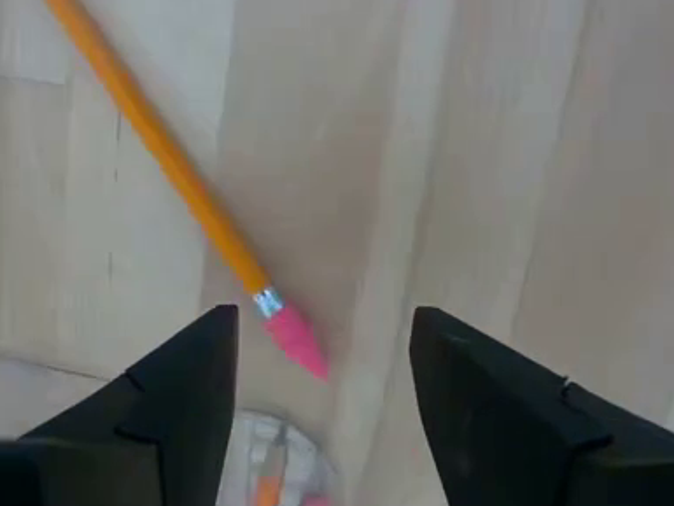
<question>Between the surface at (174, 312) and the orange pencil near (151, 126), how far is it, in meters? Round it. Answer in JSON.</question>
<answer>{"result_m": 0.06}</answer>
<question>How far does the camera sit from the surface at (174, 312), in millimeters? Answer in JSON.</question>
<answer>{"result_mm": 173}</answer>
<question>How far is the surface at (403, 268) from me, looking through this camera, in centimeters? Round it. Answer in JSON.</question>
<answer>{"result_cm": 17}</answer>
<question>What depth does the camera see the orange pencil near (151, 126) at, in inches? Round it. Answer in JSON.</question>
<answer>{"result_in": 6}</answer>
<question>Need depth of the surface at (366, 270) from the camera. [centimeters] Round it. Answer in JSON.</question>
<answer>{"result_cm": 17}</answer>
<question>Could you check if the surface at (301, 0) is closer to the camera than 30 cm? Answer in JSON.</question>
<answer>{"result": true}</answer>
